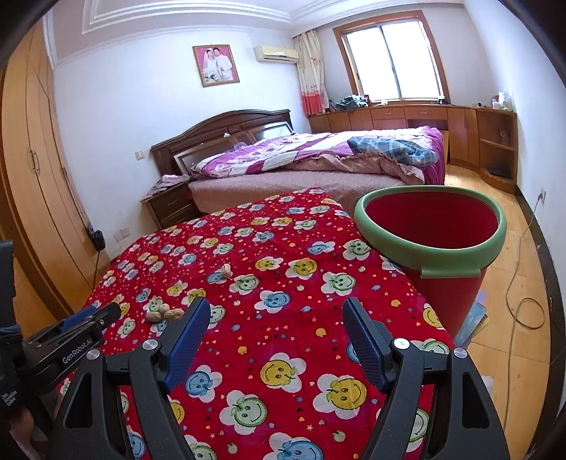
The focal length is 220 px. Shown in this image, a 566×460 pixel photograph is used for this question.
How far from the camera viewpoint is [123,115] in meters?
1.556

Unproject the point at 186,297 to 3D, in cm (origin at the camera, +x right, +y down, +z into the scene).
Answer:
(-12.7, 7.6, 27.6)

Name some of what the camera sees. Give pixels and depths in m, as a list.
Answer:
- green-rimmed red plastic bucket (430, 257): 0.193 m

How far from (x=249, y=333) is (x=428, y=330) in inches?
6.51

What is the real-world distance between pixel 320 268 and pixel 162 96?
2618mm

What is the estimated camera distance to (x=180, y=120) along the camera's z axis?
79.26 inches

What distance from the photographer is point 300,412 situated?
121 mm

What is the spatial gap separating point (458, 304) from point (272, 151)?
6.906 ft

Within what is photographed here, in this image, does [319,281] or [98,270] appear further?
[98,270]

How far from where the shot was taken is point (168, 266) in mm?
370

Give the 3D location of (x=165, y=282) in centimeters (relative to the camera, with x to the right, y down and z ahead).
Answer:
(-18.7, 6.7, 32.5)

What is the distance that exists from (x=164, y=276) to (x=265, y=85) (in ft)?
10.817

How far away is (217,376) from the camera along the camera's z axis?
163 mm

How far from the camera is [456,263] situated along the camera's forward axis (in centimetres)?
17.5

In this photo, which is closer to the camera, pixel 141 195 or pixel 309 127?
pixel 141 195

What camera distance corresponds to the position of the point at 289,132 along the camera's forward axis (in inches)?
118.21

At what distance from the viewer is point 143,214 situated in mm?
1976

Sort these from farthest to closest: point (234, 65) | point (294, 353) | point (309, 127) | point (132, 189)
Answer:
point (309, 127) > point (234, 65) > point (132, 189) > point (294, 353)
